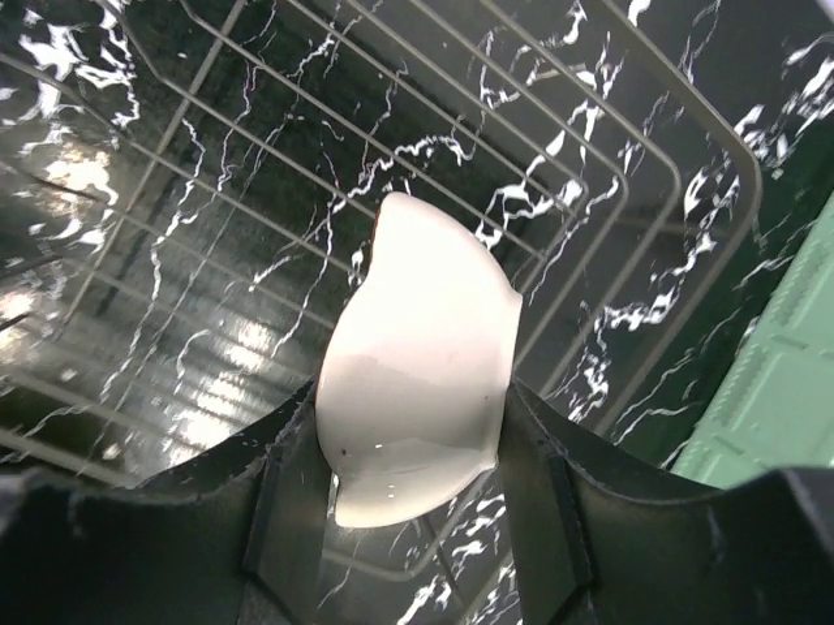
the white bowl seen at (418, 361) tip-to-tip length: 8.2 centimetres
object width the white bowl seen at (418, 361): 4.4 centimetres
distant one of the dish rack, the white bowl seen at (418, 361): the dish rack
